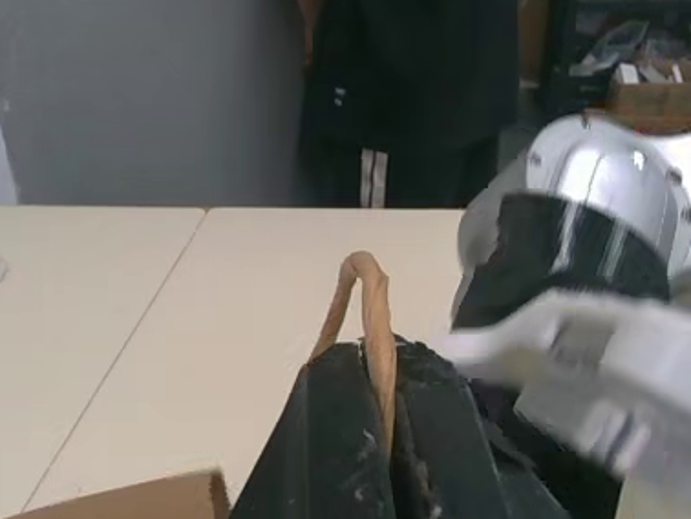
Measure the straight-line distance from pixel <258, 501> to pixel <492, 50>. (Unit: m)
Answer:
0.977 m
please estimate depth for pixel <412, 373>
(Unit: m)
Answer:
0.078 m
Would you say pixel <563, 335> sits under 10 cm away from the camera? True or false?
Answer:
false
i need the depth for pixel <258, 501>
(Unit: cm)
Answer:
6.4 cm
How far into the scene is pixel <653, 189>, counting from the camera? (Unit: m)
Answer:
0.218 m
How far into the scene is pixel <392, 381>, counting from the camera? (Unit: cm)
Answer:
7.6 cm
